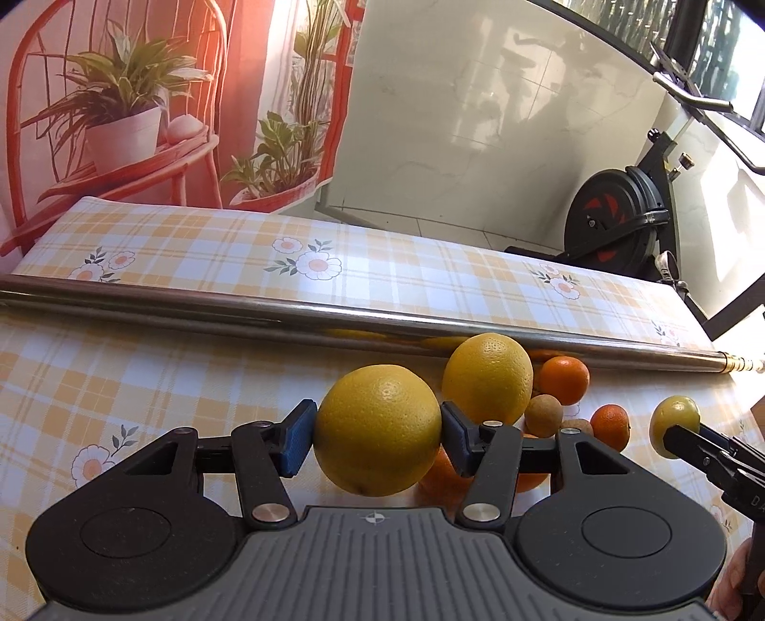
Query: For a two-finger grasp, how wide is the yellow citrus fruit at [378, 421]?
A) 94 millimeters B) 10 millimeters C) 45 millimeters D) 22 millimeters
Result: C
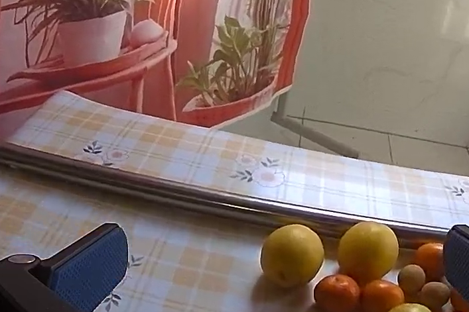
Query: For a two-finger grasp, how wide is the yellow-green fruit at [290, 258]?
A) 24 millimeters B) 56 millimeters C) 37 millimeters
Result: B
